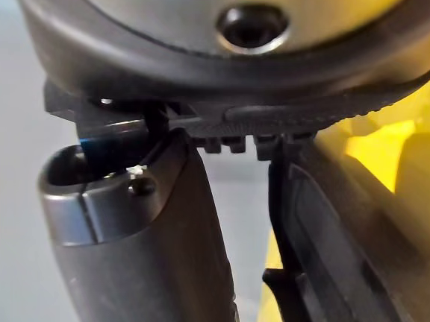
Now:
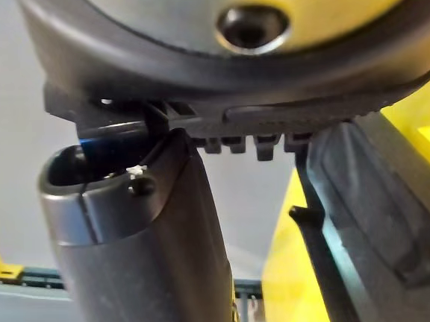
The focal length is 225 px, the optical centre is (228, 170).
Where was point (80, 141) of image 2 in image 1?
on the gripper
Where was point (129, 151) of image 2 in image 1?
on the gripper
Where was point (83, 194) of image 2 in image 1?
on the gripper
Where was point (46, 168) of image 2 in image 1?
on the gripper
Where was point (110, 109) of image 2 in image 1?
on the gripper
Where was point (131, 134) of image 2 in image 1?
on the gripper
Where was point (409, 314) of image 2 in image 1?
out of view
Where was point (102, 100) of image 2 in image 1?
on the gripper
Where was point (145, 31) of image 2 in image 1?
on the gripper
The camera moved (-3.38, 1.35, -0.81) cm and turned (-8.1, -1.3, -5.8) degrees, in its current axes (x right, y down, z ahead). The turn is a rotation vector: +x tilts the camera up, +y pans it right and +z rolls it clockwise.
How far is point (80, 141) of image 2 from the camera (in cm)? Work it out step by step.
Match in image 1: it moves with the camera, so can't triangulate
Depth ≈ 6.3 cm
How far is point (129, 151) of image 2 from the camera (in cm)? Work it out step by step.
Match in image 1: it moves with the camera, so can't triangulate
Depth ≈ 6.4 cm
